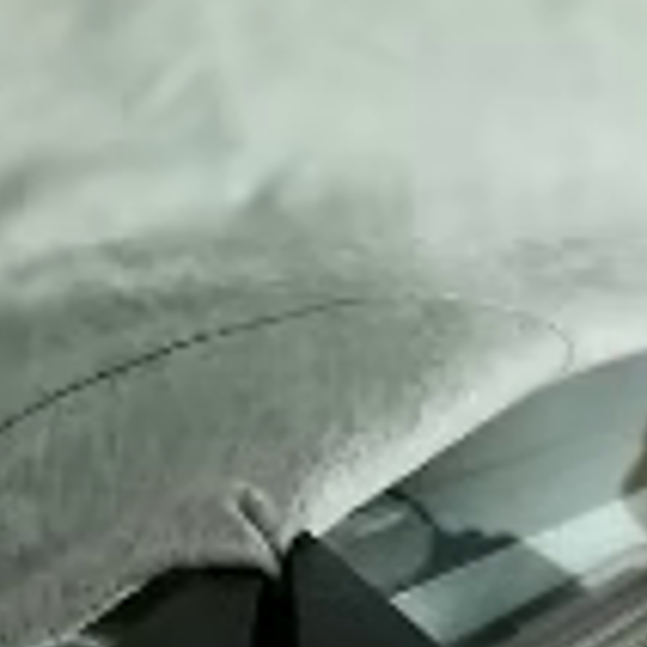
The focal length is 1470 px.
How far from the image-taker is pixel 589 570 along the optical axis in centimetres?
70.5

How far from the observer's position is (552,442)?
602 mm

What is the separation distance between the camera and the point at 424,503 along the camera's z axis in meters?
0.53

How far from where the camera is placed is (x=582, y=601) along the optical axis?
73.1 cm

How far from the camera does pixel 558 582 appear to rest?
0.67m

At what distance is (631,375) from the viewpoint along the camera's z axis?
0.65m

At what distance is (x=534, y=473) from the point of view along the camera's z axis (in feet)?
1.96

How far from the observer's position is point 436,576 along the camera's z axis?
0.56m

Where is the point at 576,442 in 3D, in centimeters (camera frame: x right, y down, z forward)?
(10.7, 5.0, 62.3)

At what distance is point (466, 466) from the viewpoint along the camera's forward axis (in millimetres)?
546
